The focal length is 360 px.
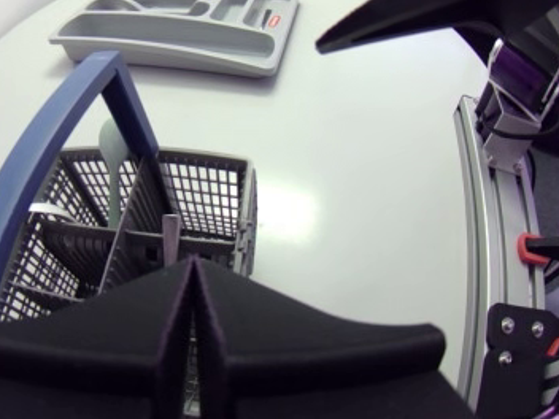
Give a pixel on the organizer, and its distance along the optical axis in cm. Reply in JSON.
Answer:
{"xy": [177, 21], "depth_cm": 46.9}

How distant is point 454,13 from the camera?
81 millimetres

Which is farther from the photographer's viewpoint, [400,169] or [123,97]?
[400,169]

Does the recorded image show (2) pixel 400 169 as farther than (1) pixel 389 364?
Yes

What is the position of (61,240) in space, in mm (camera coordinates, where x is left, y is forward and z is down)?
(151, 218, 25)

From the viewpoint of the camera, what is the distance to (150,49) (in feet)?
1.396

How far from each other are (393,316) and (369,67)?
1.159ft

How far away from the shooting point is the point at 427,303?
1.026ft

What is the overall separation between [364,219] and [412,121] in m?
0.169

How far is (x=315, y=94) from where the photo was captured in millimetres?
450

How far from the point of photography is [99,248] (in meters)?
0.220

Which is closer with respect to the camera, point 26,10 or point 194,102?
point 194,102

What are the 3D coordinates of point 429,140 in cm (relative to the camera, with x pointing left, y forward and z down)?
(-19.2, 42.0, -8.0)

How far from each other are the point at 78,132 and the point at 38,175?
348 mm

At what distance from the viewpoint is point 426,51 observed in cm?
53.3

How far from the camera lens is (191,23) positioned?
0.469m

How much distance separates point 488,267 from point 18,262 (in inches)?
14.84

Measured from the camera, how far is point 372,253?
0.337 metres
